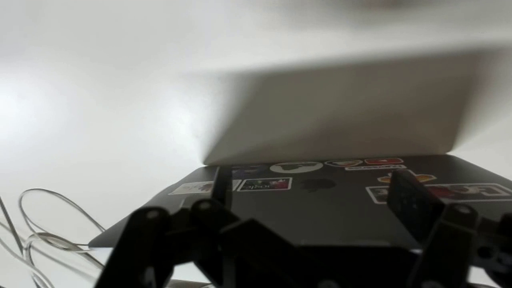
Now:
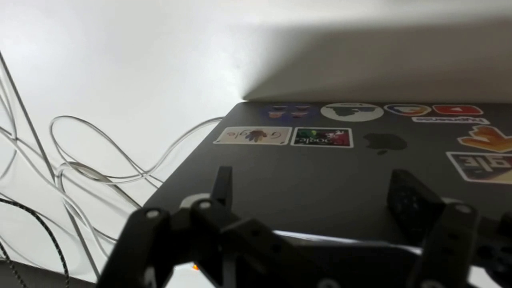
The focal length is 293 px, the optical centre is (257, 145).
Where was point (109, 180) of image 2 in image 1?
[80, 248]
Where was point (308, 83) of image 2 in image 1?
[259, 146]
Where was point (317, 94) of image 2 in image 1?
[268, 155]
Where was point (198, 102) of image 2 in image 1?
[162, 168]
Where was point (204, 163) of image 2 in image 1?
hidden
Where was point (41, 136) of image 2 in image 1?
[10, 209]
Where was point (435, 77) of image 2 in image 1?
[362, 135]
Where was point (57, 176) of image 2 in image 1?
[25, 248]
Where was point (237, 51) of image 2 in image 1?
[194, 123]
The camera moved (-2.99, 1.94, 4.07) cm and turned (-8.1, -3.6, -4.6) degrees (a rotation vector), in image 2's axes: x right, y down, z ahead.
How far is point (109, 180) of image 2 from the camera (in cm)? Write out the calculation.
Same point in image 1: (80, 248)
Lens distortion: small
Corrected for the turn = (80, 248) rotated by (8.1, 3.6, 4.6) degrees = (104, 188)
Parallax in y = 188 − 180 = 8 px, too small to triangulate
Depth ≈ 49.3 cm
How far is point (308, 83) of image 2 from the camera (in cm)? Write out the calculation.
Same point in image 1: (259, 146)
Lens distortion: small
Corrected for the turn = (259, 146) rotated by (8.1, 3.6, 4.6) degrees = (279, 105)
Parallax in x = 279 − 308 = -29 px
Pixels from centre = 279 − 257 = 22 px
Depth = (focal length × move right − pixels from centre × move ahead) ÷ parallax = (293 × (-2.99) − 22 × 4.07) ÷ (-29) = (-876.07 − 89.54) ÷ (-29) = -965.61 ÷ (-29) = 33.3 cm
